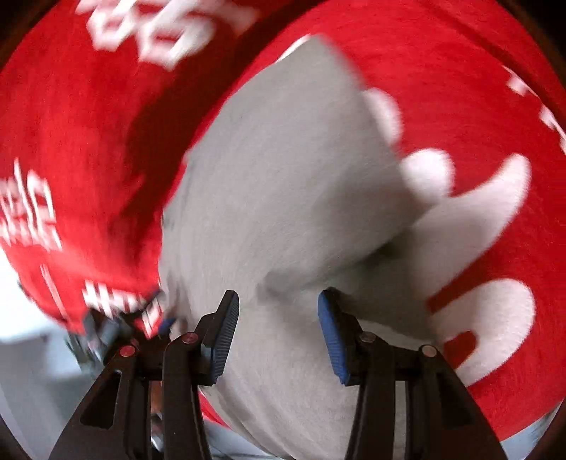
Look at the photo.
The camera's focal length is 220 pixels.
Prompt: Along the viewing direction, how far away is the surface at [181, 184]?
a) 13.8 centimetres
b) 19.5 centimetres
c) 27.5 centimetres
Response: c

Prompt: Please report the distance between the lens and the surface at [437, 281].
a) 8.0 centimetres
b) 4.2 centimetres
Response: a

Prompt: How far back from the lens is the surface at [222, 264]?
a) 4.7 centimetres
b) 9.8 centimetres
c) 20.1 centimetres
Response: c

